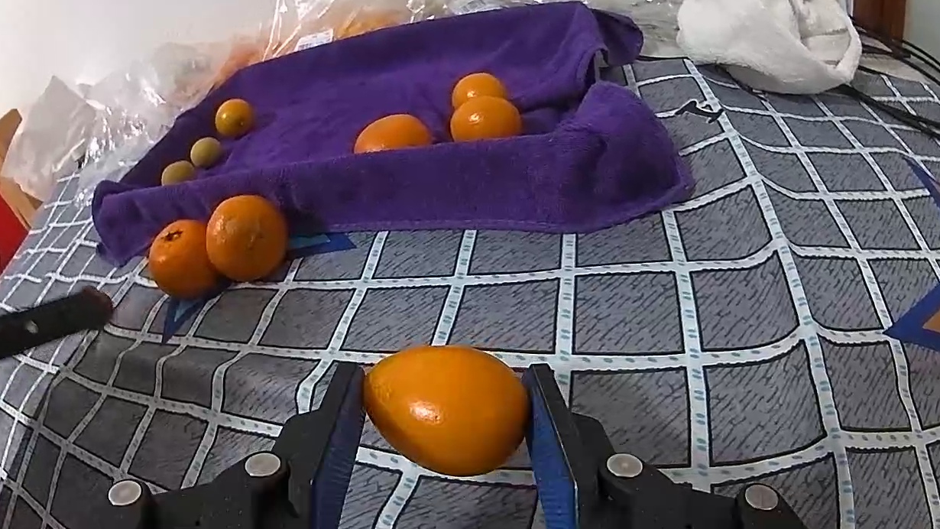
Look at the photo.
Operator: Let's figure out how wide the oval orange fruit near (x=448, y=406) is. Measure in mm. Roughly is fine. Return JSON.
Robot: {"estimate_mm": 37}
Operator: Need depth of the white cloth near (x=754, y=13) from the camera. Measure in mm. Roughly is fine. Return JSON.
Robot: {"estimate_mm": 198}
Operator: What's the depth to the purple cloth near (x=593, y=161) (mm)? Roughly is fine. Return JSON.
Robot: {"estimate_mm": 174}
